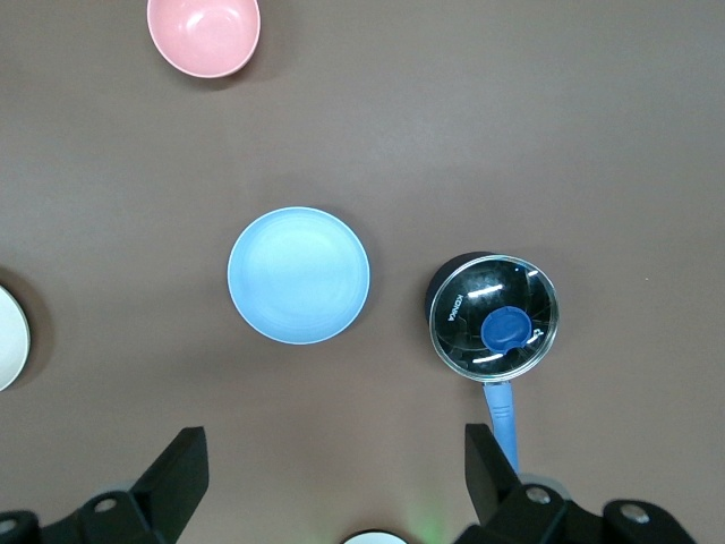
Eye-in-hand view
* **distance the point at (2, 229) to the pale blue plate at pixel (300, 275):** 0.428 m.
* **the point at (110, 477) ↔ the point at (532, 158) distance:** 0.811 m.
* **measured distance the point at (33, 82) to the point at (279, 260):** 0.405 m.
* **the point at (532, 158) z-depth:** 0.617 m.
